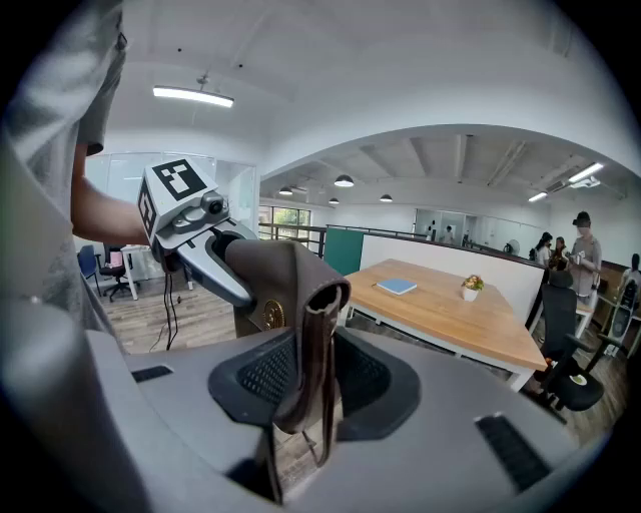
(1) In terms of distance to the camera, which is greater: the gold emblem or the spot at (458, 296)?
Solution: The spot at (458, 296)
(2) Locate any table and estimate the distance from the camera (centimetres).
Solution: (452, 315), 50.6 centimetres
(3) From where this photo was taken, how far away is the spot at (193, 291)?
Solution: 189.8 centimetres
